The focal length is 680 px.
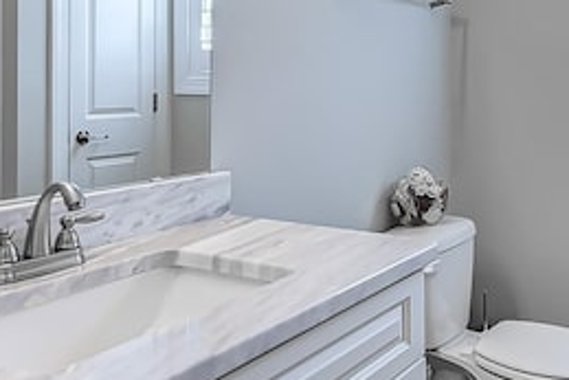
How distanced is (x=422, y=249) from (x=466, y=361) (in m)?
0.91

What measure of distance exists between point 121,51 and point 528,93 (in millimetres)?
1508

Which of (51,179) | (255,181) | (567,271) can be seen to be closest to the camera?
(51,179)

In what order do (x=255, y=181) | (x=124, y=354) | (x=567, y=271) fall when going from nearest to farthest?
1. (x=124, y=354)
2. (x=255, y=181)
3. (x=567, y=271)

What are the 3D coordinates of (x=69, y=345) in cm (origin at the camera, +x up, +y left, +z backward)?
(-23, 32, -120)

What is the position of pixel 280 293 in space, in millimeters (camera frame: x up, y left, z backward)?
(-149, -1, -1065)

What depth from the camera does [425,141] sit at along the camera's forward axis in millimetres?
2432

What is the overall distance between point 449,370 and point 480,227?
0.61 meters

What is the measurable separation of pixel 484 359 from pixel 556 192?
2.38ft

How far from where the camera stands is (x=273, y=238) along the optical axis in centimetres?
142

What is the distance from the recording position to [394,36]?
86.8 inches

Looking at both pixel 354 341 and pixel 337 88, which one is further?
pixel 337 88

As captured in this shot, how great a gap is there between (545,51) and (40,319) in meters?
1.84

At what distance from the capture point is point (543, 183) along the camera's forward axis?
2365 millimetres

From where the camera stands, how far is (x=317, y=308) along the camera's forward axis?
101cm

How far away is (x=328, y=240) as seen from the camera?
4.49ft

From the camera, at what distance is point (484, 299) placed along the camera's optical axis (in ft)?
8.44

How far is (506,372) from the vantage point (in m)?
1.87

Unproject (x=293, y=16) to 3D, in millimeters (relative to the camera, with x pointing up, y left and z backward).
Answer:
(465, -25, -1794)

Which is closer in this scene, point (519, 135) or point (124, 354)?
point (124, 354)

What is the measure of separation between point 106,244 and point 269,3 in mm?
713

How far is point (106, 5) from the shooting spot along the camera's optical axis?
1418 mm
